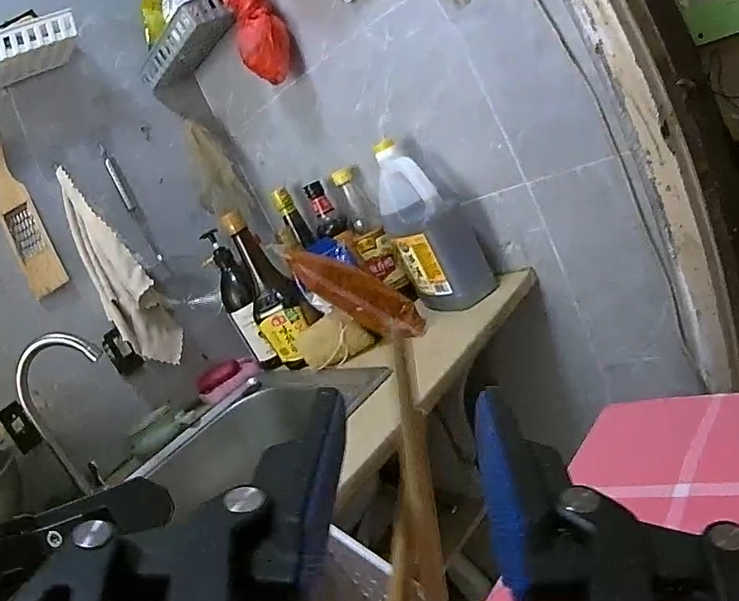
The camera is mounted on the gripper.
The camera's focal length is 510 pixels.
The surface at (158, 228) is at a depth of 89.8 cm.
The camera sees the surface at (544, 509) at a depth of 7.6 cm.
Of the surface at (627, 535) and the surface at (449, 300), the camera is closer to the surface at (627, 535).
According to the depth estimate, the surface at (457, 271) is 67.8 cm from the camera.
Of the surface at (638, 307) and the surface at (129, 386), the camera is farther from the surface at (129, 386).
